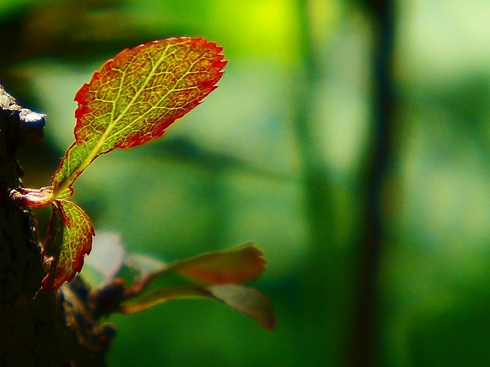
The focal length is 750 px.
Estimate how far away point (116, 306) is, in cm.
12.9
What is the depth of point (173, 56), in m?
0.081
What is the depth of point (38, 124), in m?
0.084
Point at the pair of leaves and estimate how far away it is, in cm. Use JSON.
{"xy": [119, 124], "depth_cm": 8.3}
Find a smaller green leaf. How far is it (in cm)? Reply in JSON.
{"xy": [222, 266], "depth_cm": 12.6}
